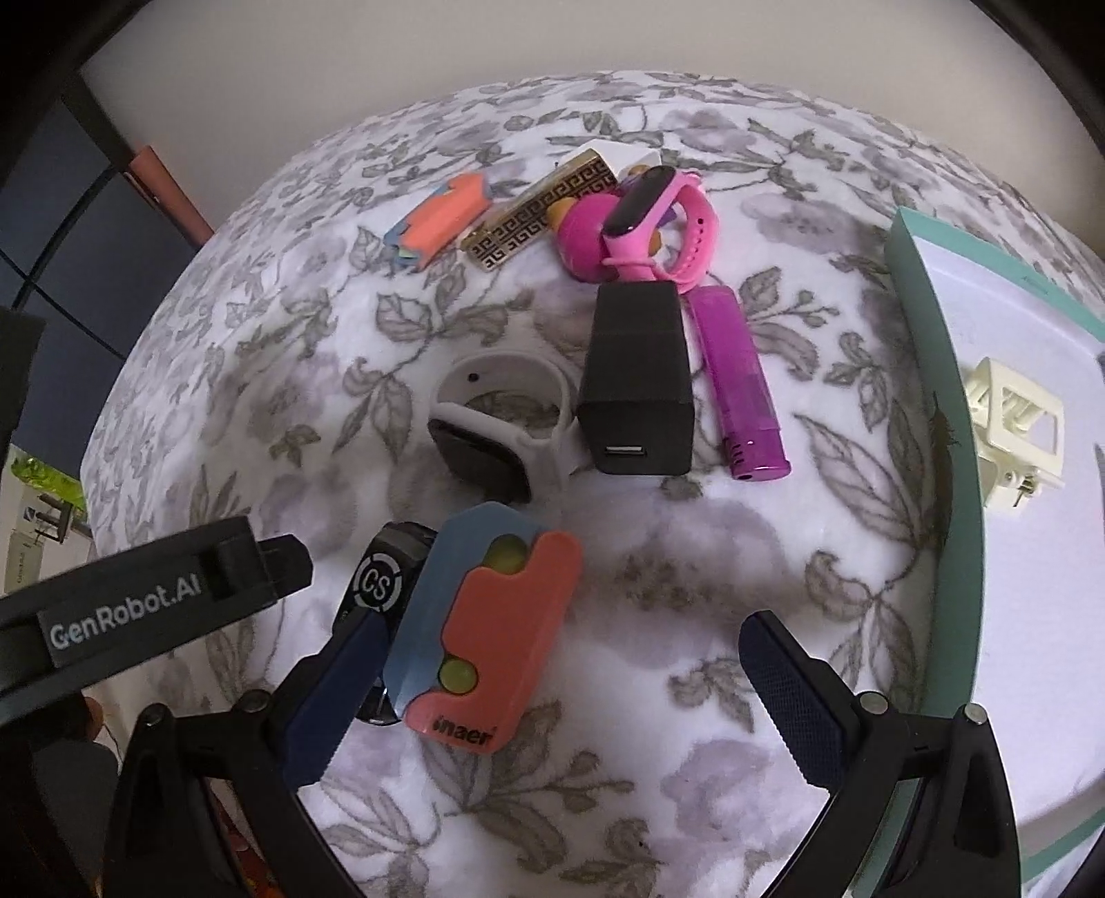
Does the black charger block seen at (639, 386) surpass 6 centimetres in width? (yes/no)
No.
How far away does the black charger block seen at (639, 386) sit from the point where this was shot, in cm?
10.3
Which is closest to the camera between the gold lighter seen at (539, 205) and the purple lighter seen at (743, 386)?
purple lighter
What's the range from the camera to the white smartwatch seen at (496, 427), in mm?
119
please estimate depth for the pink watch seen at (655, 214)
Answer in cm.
12.5
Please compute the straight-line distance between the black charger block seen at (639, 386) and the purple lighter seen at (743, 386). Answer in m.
0.052
